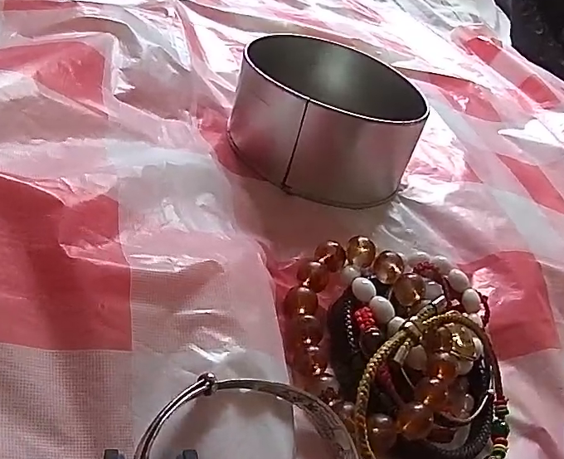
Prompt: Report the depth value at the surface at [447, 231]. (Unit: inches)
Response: 10.4 inches or so.

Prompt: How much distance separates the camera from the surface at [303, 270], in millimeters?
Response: Looks like 188 millimeters.

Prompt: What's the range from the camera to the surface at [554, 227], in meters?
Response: The surface at [554, 227] sits about 0.311 meters away.

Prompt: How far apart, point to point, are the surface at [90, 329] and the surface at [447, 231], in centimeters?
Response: Close to 19.9 centimeters.

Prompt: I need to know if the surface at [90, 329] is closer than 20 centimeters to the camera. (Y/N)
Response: Y

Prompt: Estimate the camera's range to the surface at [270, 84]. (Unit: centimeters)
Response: I'd say 22.8 centimeters.

